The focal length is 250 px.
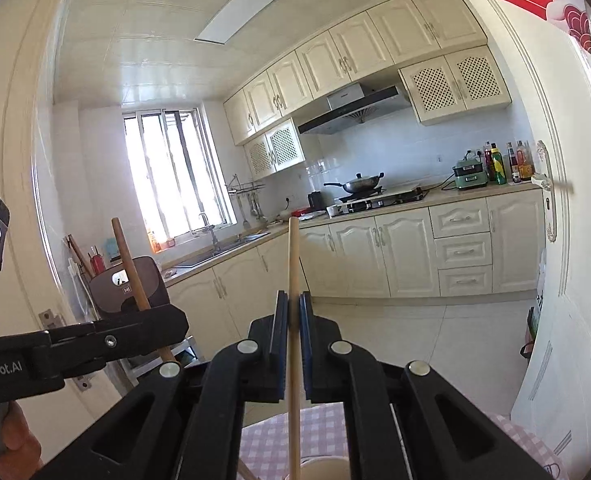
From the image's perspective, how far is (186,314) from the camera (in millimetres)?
1425

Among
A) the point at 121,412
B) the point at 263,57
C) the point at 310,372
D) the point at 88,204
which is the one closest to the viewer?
the point at 121,412

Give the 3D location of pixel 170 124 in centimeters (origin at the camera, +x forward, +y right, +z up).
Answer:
(210.9, -125.2, 115.6)

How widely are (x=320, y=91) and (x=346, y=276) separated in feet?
5.006

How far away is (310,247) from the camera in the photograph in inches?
84.95

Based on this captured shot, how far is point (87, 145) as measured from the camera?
139.4 centimetres

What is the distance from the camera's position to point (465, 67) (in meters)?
1.108

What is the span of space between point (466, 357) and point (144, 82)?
2.925 meters

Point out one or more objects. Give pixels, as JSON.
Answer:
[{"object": "paler chopstick", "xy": [293, 296]}]

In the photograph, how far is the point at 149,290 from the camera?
0.726 m

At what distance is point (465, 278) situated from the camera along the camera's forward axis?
1.399 meters

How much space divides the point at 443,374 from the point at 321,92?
6.865 ft

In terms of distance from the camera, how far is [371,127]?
6.535 feet

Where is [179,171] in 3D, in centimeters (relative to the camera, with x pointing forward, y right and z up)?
(216.3, -111.1, 65.0)

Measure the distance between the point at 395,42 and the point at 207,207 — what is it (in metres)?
2.198

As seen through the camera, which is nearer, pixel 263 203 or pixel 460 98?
pixel 460 98

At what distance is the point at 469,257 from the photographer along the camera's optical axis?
4.419ft

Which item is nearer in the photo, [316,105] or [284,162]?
[316,105]
